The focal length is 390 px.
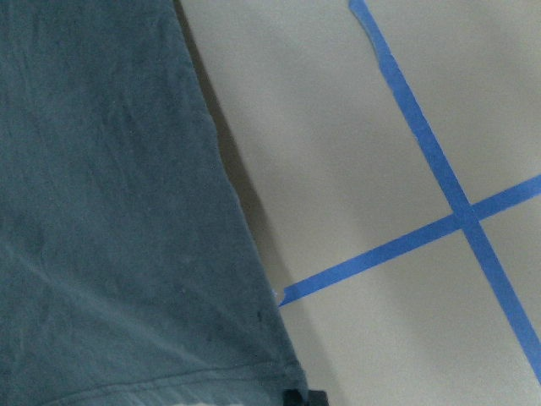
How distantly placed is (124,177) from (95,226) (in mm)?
37

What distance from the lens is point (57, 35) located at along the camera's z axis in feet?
0.860

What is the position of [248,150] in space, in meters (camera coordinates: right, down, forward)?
(-0.015, -0.033, 0.254)

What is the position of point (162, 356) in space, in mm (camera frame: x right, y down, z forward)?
(-66, 94, 237)

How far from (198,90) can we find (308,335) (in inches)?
6.74

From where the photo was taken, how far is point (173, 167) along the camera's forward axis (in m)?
0.244

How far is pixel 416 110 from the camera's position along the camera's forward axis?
0.751 feet

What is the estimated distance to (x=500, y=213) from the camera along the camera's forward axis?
0.221 metres

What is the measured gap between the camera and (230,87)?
256 millimetres

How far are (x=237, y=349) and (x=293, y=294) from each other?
0.172 ft

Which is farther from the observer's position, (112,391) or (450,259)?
(112,391)

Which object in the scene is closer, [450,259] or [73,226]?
[450,259]

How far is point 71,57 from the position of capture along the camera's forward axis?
26.1 cm

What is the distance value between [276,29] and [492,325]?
220mm

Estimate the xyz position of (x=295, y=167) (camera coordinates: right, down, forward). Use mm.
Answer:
(15, -21, 248)

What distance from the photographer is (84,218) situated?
25.4 centimetres

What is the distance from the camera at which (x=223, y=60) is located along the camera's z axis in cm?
25.6

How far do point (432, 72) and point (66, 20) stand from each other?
0.780ft

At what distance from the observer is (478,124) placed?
222 millimetres

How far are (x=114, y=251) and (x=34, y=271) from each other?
6.5 cm
